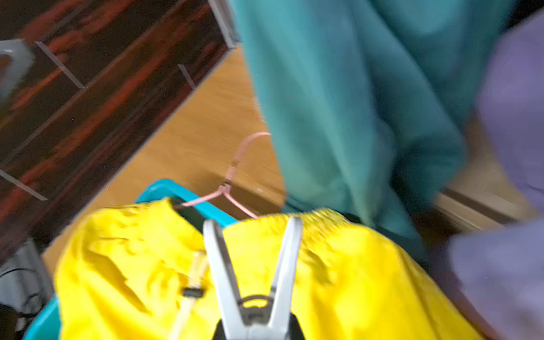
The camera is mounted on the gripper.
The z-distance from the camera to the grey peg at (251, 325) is 81 millimeters.
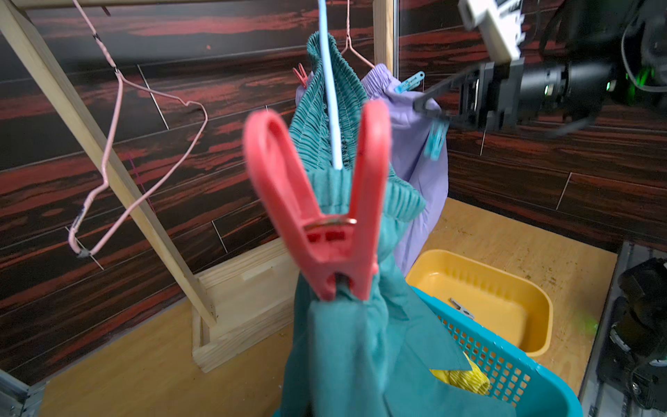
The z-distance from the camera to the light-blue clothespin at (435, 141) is 371 millimeters.
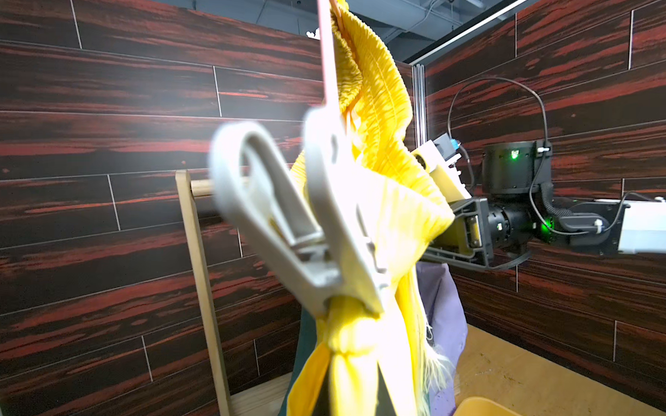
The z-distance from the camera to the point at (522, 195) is 281 millimeters.
